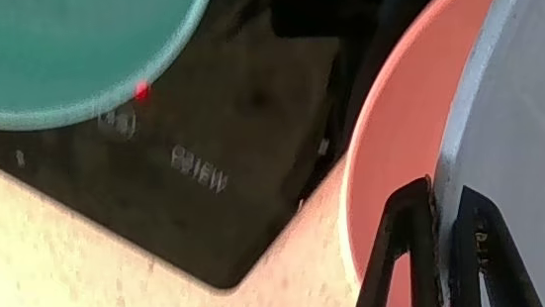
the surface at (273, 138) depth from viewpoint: 235 millimetres
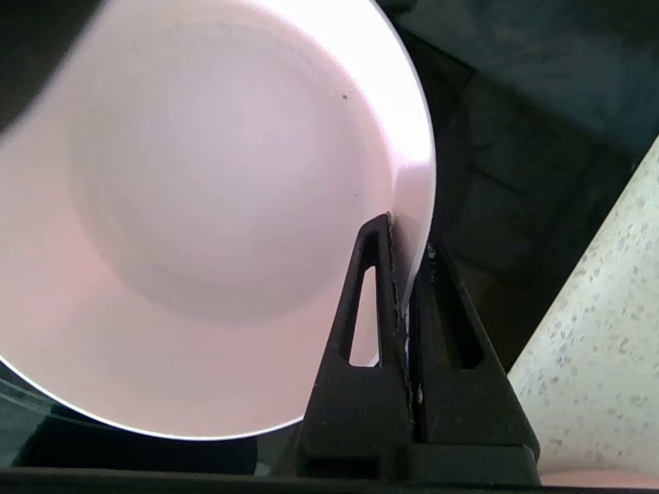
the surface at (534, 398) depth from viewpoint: 183 millimetres
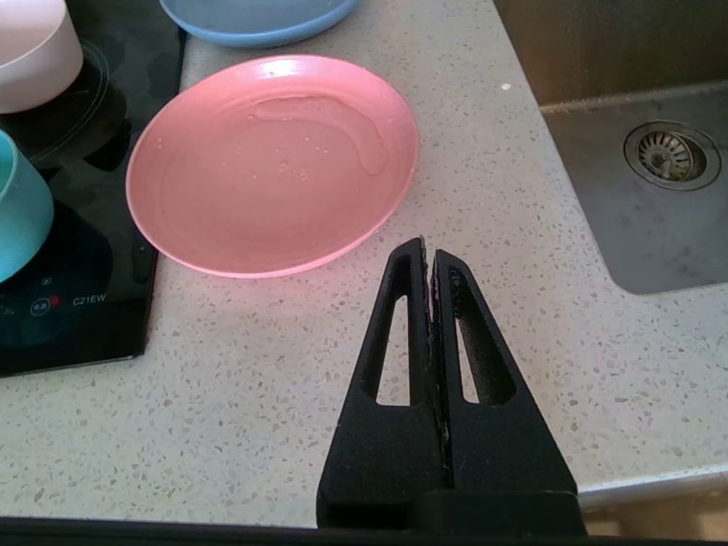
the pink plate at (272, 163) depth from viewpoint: 373 millimetres
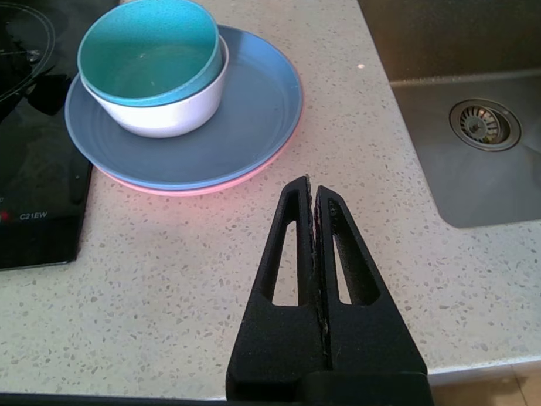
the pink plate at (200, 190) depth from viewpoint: 290 millimetres
